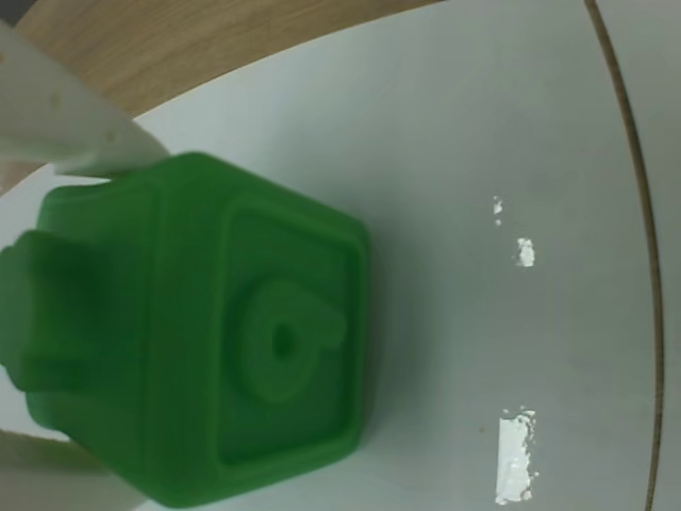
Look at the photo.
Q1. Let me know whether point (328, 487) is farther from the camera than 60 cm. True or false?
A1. False

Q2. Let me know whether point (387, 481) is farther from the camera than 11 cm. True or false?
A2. True

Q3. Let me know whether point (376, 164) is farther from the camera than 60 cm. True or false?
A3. False

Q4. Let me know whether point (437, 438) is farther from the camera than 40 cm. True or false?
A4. False

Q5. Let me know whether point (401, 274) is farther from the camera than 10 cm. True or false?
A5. True

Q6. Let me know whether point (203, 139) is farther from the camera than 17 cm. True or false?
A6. True

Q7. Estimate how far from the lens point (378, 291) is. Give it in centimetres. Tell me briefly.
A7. From the lens, point (378, 291) is about 27.0 cm away.

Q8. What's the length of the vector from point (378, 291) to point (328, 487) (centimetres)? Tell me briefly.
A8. Straight-line distance, point (378, 291) to point (328, 487): 13.1 cm.

